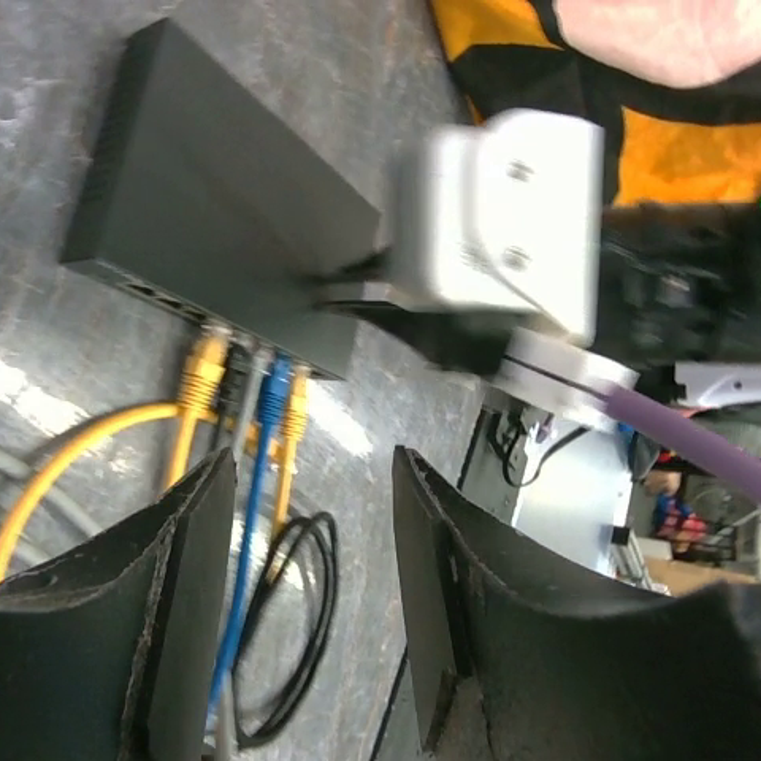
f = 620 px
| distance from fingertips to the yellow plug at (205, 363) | 0.131 m |
